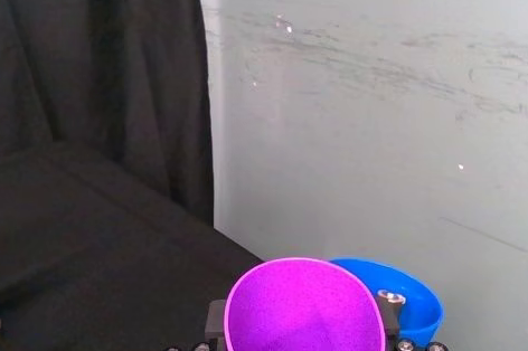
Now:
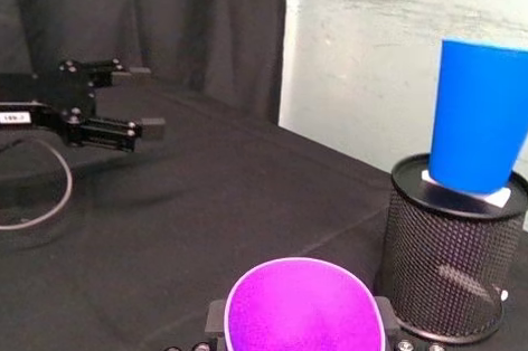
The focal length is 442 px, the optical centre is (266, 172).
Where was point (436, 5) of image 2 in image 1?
[359, 56]
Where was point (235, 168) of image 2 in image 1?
[127, 297]
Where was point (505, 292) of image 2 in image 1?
out of view
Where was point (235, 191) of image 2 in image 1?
[120, 342]
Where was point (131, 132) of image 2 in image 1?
out of view
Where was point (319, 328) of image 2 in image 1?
moved
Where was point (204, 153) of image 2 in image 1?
[96, 273]
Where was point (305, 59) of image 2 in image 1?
[234, 99]
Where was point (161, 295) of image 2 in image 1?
out of view
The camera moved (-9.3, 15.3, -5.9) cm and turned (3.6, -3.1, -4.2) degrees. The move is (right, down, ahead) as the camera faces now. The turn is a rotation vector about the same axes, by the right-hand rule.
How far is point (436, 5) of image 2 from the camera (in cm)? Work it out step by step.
Same point in image 1: (359, 56)
Lens distortion: small
With the camera's turn undone = (359, 56) rotated by (-3.6, 3.1, 4.2) degrees = (390, 92)
Shift in y = 92 - 5 = 87 px
Pixels from centre = 92 - 172 = -80 px
Depth = (focal length · move down - pixels from centre · move ahead) / shift = (442 · 15.3 - (-80) · (-5.9)) / 87 = (6762.6 - 472) / 87 = 6290.6 / 87 = 72.3 cm
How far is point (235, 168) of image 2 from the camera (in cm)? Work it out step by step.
Same point in image 1: (127, 297)
Lens distortion: small
With the camera's turn undone = (127, 297) rotated by (-3.6, 3.1, 4.2) degrees = (141, 315)
Shift in y = 315 - 168 = 147 px
Pixels from centre = 315 - 172 = 143 px
Depth = (focal length · move down - pixels from centre · move ahead) / shift = (442 · 15.3 - 143 · (-5.9)) / 147 = (6762.6 - (-843.7)) / 147 = 7606.3 / 147 = 51.7 cm
